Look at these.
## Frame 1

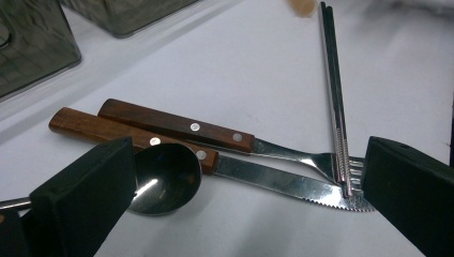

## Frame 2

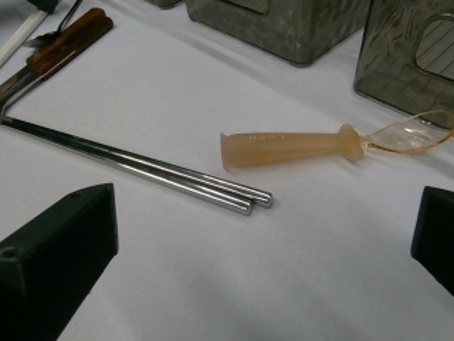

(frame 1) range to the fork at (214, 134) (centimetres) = 14.3
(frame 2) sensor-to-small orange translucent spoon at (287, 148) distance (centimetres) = 17.4
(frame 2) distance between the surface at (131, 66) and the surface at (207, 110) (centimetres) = 9.7
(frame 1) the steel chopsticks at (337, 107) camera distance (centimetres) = 18.0
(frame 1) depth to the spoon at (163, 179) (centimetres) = 11.9
